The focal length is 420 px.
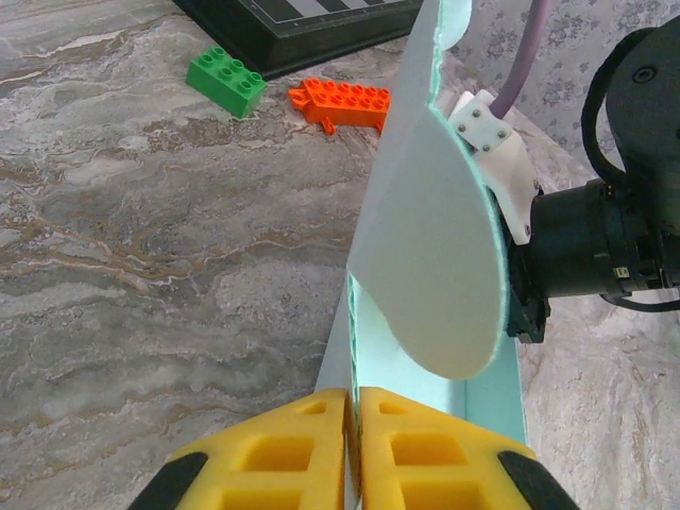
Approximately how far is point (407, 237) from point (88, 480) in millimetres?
164

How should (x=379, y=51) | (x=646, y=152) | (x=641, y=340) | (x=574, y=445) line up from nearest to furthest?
(x=646, y=152), (x=574, y=445), (x=641, y=340), (x=379, y=51)

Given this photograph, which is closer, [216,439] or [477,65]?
[216,439]

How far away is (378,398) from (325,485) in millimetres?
28

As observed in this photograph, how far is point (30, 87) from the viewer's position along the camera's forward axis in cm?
24.1

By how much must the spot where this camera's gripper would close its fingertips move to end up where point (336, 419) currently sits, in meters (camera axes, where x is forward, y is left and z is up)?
(-0.019, 0.003, 0.006)

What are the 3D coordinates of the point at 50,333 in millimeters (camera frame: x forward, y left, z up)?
(181, 129, -34)

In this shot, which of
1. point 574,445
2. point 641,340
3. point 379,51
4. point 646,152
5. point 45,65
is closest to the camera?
point 646,152

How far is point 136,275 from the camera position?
0.212 metres

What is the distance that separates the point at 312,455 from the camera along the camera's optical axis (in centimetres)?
6.3

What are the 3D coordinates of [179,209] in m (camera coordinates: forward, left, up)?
(0.245, 0.098, 0.027)

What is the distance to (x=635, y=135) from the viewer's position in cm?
13.2

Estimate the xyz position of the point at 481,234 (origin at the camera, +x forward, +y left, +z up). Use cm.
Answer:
(7.4, -2.4, 0.4)

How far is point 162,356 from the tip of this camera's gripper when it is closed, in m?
0.138

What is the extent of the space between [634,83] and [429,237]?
0.365 feet

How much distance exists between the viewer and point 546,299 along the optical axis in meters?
0.233

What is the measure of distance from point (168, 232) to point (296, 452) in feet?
0.634

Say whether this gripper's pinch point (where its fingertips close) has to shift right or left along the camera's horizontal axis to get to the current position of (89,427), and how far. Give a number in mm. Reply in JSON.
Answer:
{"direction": "left", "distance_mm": 106}

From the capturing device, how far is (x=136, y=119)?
26.6cm

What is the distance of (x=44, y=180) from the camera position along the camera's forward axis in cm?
21.6

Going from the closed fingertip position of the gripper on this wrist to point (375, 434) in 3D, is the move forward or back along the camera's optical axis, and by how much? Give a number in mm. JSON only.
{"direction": "back", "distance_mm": 24}

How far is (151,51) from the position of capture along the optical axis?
0.305 meters

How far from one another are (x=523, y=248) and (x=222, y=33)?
29.6 cm

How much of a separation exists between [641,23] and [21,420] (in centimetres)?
71.6

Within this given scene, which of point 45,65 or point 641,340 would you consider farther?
point 641,340

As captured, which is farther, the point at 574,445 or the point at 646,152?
the point at 574,445

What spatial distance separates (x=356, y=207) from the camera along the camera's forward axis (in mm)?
321
